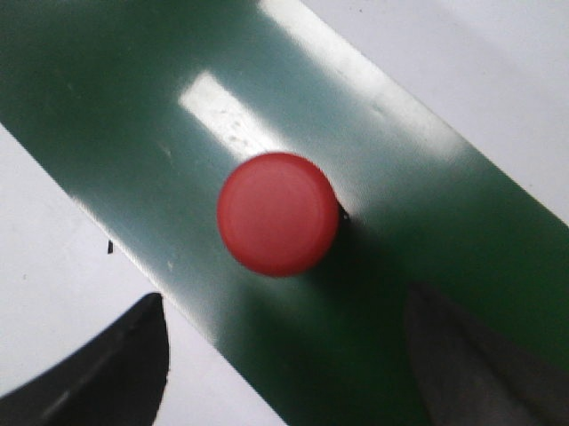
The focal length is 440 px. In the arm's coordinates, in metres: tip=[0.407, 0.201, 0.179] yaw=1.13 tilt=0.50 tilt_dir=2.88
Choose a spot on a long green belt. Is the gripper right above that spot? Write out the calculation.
Long green belt: pixel (137, 99)
Going straight down, the gripper lands at: (310, 296)
Gap right in the image: about -0.084 m
Gap up in the image: about 0.098 m
Image right, in the arm's axes = (cos(yaw), sin(yaw)) = (cos(1.13), sin(1.13)) = (0.427, 0.904)
Image up, in the arm's axes = (-sin(yaw), cos(yaw)) = (-0.904, 0.427)
Move = gap right * image right + gap up * image up = -0.084 * (0.427, 0.904) + 0.098 * (-0.904, 0.427) = (-0.124, -0.034) m
Target = tip + move = (0.407, 0.201) + (-0.124, -0.034) = (0.283, 0.167) m
Distance to move = sqrt((-0.124)^2 + (-0.034)^2) = 0.129 m
Lined up (within 0.02 m)? 0.129 >= 0.02, so no
